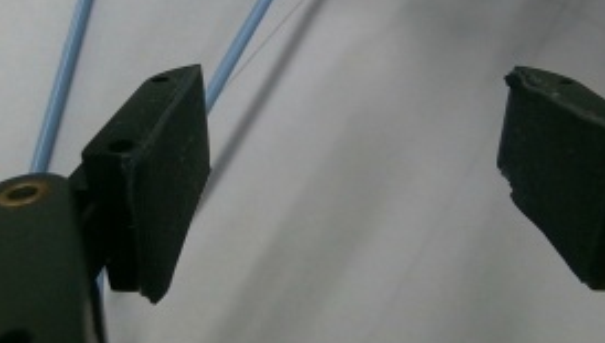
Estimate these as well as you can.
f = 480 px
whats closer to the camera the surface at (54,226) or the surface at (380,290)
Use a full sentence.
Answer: In the comparison between the surface at (54,226) and the surface at (380,290), the closer to the camera is the surface at (54,226).
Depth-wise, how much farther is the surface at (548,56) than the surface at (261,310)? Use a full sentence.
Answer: How much farther the surface at (548,56) is than the surface at (261,310) from the camera: 33 millimeters.
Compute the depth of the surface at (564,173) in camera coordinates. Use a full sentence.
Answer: The image puts the surface at (564,173) at a depth of 88 millimeters.
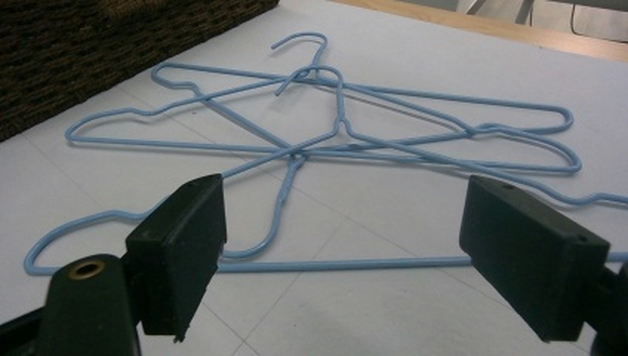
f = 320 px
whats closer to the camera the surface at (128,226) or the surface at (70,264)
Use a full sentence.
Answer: In the comparison between the surface at (128,226) and the surface at (70,264), the closer to the camera is the surface at (70,264).
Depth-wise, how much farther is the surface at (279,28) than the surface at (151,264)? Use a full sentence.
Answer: How much farther the surface at (279,28) is than the surface at (151,264) from the camera: 335 millimeters.
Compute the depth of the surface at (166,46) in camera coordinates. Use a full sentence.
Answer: The image puts the surface at (166,46) at a depth of 357 millimeters.
